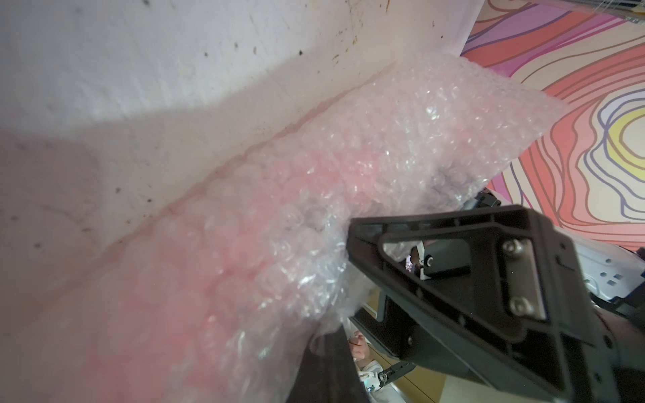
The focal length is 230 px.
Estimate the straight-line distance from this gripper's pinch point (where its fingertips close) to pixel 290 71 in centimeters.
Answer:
10.2

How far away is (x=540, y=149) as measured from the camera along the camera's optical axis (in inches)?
19.97

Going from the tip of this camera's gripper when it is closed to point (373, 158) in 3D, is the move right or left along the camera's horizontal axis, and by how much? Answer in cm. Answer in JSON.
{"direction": "right", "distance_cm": 2.5}

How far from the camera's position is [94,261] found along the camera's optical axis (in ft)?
0.220

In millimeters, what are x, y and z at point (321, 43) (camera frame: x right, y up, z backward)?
(-1, 67, -104)

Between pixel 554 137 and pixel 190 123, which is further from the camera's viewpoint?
pixel 554 137

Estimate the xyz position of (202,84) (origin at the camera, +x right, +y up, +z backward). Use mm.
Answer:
(-37, 32, -68)

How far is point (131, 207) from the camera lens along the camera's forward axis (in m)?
0.068

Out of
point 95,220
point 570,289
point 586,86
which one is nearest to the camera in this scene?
point 95,220

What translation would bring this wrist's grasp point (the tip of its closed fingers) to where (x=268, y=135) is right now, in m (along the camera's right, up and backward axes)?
(-0.025, 0.077, -0.007)

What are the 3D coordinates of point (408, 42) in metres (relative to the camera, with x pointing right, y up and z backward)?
(0.068, 0.115, -0.178)

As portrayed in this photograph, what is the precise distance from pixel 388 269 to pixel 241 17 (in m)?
0.095

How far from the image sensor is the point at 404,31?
159mm

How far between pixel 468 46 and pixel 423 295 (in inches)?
23.58

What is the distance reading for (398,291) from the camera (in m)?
0.085

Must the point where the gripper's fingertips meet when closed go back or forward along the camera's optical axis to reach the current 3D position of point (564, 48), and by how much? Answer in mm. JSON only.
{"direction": "forward", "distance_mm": 314}

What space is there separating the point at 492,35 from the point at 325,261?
23.91 inches

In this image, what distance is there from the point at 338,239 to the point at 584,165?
26.67 inches

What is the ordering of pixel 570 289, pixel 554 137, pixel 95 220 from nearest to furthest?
pixel 95 220
pixel 570 289
pixel 554 137

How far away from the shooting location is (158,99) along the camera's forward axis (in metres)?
0.061

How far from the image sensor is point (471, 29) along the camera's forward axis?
16.92 inches

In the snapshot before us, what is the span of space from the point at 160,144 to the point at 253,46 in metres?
0.043

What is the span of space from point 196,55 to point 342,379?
0.094m

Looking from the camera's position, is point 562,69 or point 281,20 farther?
point 562,69

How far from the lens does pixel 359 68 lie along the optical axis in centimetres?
13.8

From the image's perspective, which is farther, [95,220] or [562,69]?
[562,69]

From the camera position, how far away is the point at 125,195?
0.215ft
